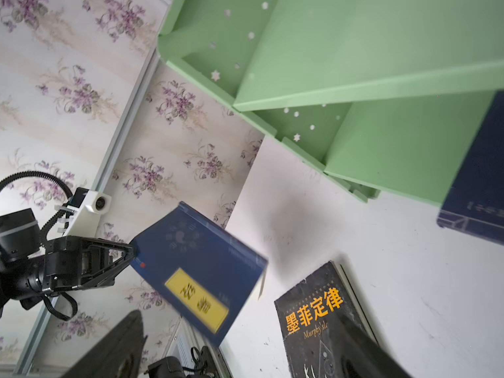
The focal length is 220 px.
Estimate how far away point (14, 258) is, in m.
0.328
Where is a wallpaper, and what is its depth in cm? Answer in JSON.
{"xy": [25, 70], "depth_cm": 52.6}
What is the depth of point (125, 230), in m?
0.676
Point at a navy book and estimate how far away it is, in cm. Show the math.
Pixel: (204, 270)
Edge pixels: (141, 232), (243, 304)
Size in the image = sqrt((243 - 141)^2 + (304 - 232)^2) = 125 px
Actual size ≈ 18.7 cm
Depth = focal length * actual size / size in the image = 220 * 18.7 / 125 = 32.9 cm
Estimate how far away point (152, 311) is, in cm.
75.1
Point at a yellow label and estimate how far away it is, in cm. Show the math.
Pixel: (204, 305)
Edge pixels: (173, 275), (222, 322)
Size in the image = sqrt((222 - 173)^2 + (322 - 275)^2) = 68 px
Actual size ≈ 9.0 cm
Depth = focal length * actual size / size in the image = 220 * 9.0 / 68 = 29.1 cm
